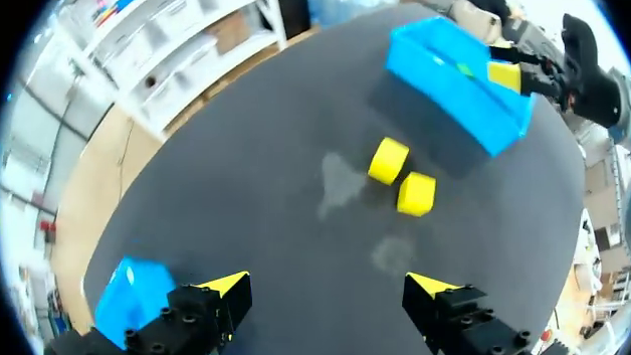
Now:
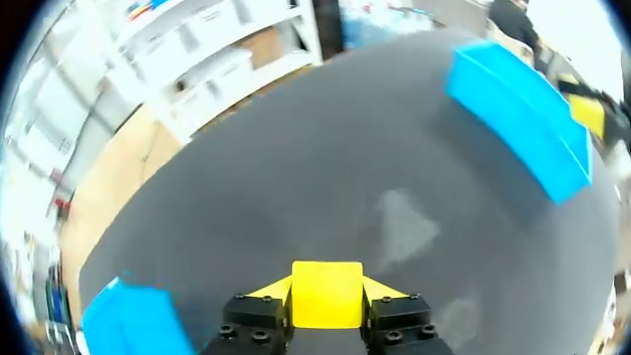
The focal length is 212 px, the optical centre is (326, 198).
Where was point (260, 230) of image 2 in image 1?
[232, 197]
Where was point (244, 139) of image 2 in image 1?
[214, 127]
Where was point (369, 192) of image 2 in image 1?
[312, 158]
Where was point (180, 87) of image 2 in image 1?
[150, 83]
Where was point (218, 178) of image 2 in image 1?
[196, 162]
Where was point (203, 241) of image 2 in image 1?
[189, 213]
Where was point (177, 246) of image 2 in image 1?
[169, 222]
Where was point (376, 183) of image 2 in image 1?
[318, 150]
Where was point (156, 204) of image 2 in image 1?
[147, 192]
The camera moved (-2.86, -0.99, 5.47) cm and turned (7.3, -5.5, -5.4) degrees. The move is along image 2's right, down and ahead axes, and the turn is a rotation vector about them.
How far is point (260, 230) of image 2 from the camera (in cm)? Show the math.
In image 1: (232, 197)
Lens distortion: too large to triangulate
Depth by eye ≈ 18.4 cm
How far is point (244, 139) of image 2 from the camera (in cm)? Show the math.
In image 1: (214, 127)
Lens distortion: too large to triangulate
Depth by eye ≈ 23.1 cm
